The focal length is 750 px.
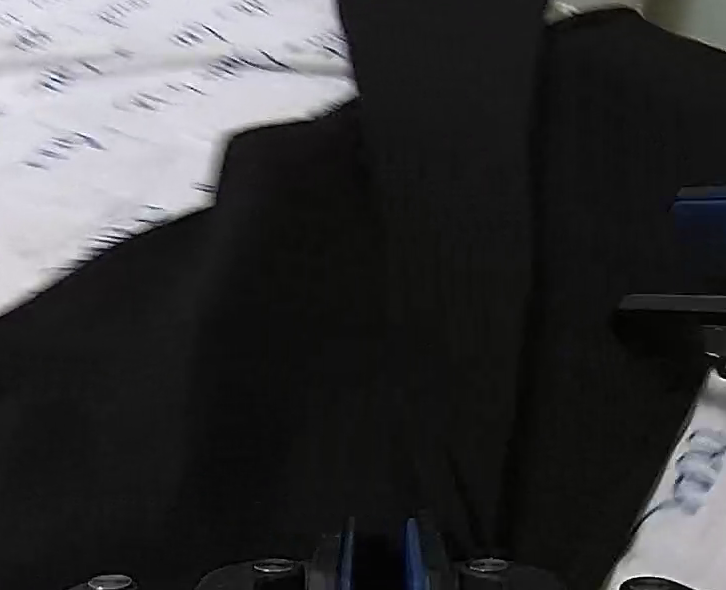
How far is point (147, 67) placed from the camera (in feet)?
1.116

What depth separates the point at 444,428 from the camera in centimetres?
18.5

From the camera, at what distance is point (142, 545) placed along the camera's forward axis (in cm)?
15.9

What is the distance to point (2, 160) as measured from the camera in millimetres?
293

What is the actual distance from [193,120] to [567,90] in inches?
6.28

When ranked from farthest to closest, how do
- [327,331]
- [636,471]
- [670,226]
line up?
[670,226] > [327,331] > [636,471]

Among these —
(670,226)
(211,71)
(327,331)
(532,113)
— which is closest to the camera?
(327,331)

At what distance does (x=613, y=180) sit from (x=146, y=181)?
0.576 ft

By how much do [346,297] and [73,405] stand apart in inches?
3.22

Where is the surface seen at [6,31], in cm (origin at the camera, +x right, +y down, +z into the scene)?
(-20.8, -15.7, 38.7)

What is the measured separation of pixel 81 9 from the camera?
0.399m

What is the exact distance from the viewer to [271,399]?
19.0 cm

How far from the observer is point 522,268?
22.6 cm

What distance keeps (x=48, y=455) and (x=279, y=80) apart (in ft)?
0.680

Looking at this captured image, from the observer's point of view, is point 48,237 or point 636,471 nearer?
point 636,471

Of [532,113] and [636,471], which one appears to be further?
[532,113]

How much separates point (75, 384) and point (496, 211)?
0.141 meters

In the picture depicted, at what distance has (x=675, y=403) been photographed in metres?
0.196

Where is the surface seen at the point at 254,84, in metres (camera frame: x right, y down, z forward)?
(-0.049, -0.094, 0.326)

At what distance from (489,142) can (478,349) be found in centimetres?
9.7

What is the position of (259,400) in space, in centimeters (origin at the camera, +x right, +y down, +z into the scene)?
(-2.6, 2.7, 18.9)

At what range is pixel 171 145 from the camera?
0.295 meters
